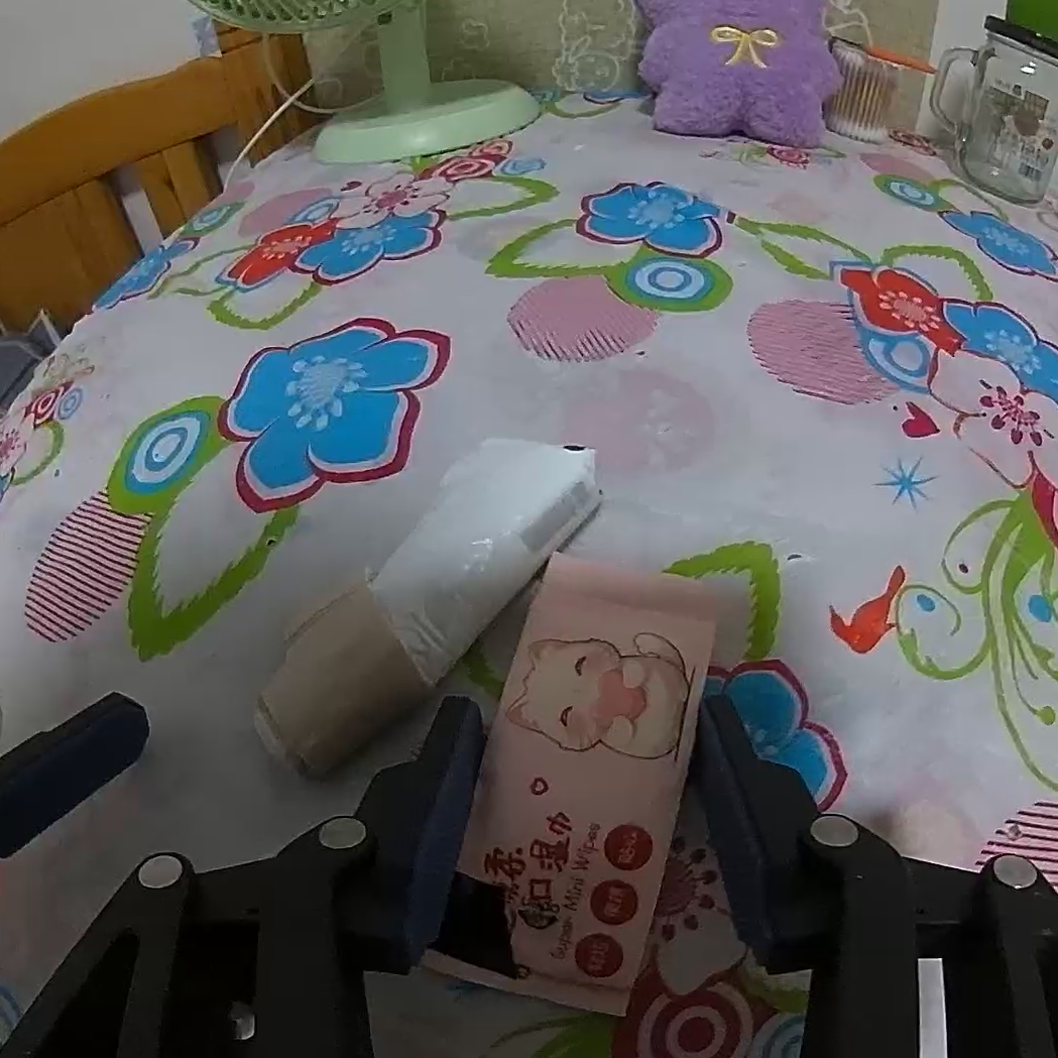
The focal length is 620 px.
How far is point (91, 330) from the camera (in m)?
0.238
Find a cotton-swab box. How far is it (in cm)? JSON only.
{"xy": [863, 95], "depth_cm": 33.2}
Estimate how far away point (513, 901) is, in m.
0.100
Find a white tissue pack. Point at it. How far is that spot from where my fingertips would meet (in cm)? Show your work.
Where the fingertips would meet: at (591, 729), depth ≈ 12.9 cm
White tissue pack: at (489, 554), depth ≈ 13.2 cm
Forward = object depth - fingertip depth = 13.2 - 12.9 = 0.3 cm
Right of the fingertips ≈ -2.2 cm
Down from the fingertips ≈ -3.7 cm
Total distance = √(forward² + right² + down²) = √(0.3² + (-2.2)² + (-3.7)²) = 4.3 cm
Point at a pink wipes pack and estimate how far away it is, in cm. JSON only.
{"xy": [601, 755], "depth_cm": 11.2}
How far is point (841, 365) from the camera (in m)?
0.190
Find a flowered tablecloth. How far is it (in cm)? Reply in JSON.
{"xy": [793, 493], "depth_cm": 15.9}
